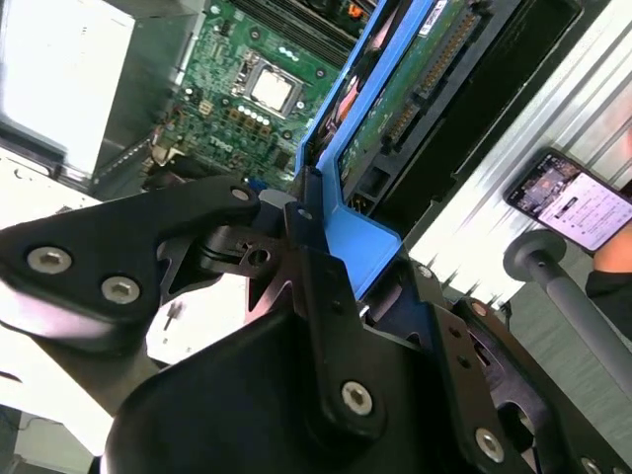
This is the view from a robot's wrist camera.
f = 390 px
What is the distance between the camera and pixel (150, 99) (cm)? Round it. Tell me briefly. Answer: Pixel (150, 99) has a depth from the camera of 37 cm.
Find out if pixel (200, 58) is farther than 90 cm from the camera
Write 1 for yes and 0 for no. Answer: 0
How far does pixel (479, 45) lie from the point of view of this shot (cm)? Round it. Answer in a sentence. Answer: In this image, the depth of pixel (479, 45) is roughly 11 cm.
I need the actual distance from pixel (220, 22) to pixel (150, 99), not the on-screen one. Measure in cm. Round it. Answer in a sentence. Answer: Measured in 3D, the distance from pixel (220, 22) to pixel (150, 99) is 10 cm.
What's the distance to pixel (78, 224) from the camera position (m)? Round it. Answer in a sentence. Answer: From the viewpoint of this photo, pixel (78, 224) is 0.07 m away.
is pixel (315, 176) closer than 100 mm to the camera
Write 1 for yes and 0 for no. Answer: 0
